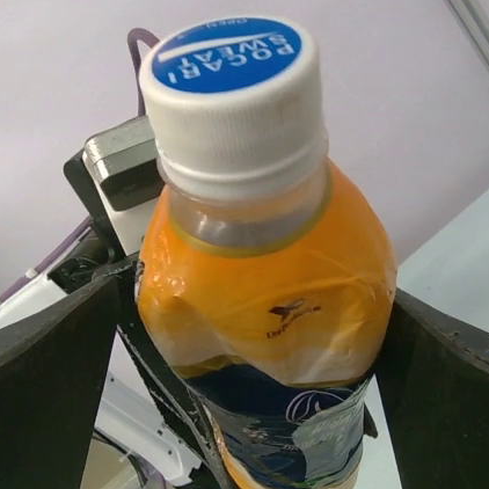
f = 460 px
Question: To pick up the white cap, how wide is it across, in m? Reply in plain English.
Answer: Roughly 0.029m.

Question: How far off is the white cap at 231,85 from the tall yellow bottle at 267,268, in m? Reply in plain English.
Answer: About 0.037m apart.

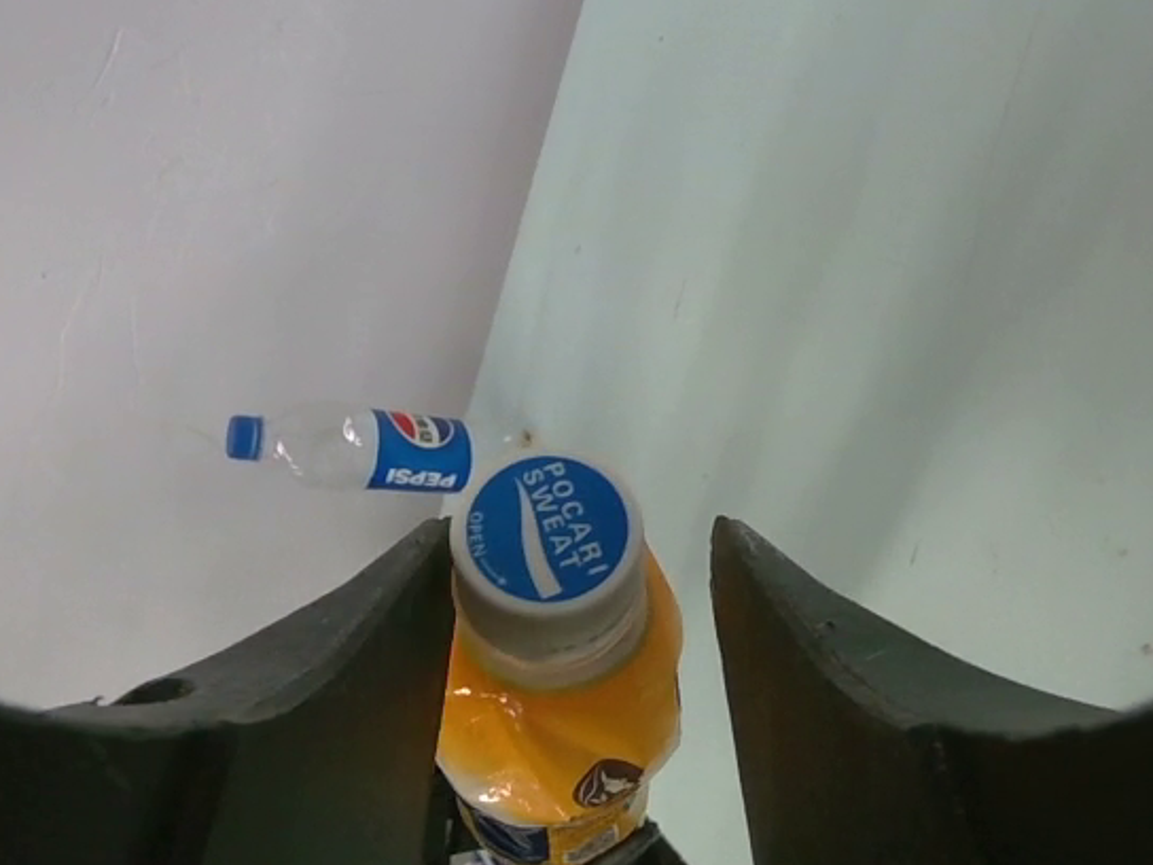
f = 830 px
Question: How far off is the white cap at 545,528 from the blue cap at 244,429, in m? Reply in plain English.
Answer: About 0.485m apart.

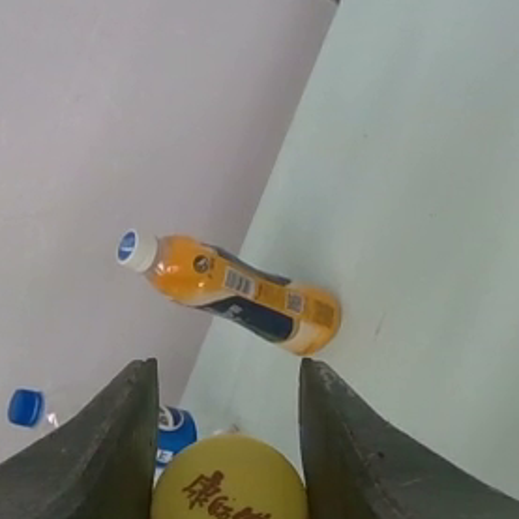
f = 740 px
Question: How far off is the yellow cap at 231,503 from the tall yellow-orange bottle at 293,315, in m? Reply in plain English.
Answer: About 0.524m apart.

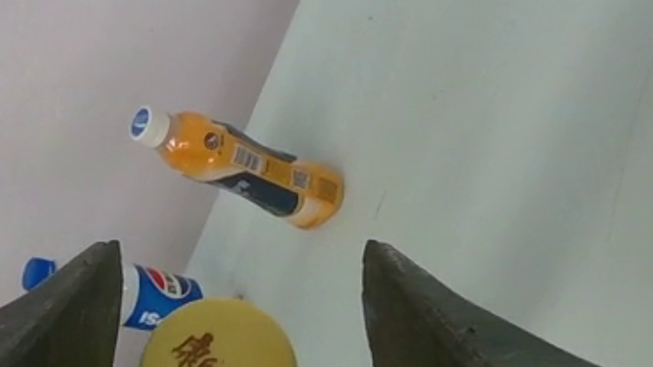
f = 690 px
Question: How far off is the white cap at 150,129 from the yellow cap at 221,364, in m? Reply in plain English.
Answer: About 0.437m apart.

